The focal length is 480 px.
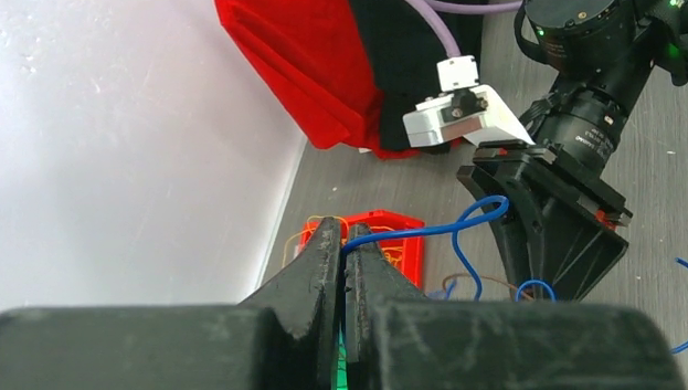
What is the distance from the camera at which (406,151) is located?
0.779 metres

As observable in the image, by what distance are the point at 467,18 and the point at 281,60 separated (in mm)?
284

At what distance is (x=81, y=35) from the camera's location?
0.639m

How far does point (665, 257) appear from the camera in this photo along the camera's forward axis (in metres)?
0.517

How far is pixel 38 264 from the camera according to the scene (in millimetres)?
596

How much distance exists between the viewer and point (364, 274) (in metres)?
0.098

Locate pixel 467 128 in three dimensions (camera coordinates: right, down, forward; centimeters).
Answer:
(7.7, -4.2, 29.6)

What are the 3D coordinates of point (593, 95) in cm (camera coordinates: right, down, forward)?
(16.6, -6.6, 31.1)

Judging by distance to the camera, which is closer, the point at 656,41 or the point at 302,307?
the point at 302,307

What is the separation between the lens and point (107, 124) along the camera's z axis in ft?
2.186

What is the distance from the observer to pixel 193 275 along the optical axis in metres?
0.772

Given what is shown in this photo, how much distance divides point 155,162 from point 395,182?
37.6 centimetres

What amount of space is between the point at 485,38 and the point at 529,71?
0.119 meters

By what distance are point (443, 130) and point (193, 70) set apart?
0.601 metres

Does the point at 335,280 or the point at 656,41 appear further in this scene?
the point at 656,41

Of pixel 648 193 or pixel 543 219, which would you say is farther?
pixel 648 193

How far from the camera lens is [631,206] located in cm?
55.8

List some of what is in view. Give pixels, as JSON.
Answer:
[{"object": "thin blue cable", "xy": [455, 227]}]
